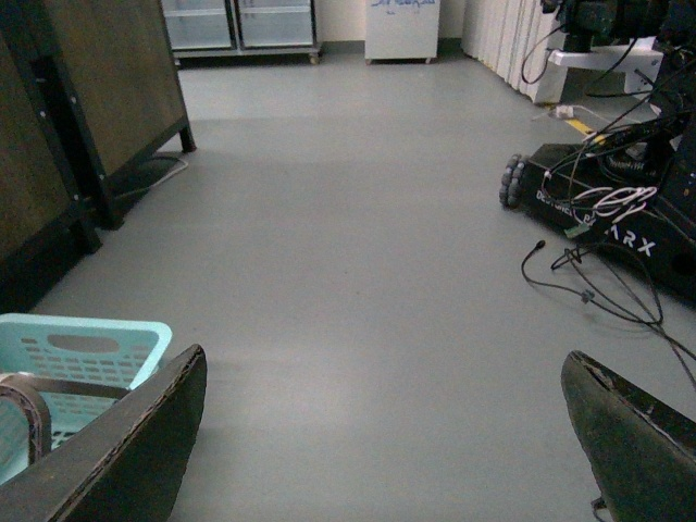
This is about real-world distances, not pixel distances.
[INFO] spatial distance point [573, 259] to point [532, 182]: 226 millimeters
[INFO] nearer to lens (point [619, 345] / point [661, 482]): point [661, 482]
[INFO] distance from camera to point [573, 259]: 1019 millimeters
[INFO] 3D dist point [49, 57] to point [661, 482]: 1248 millimeters
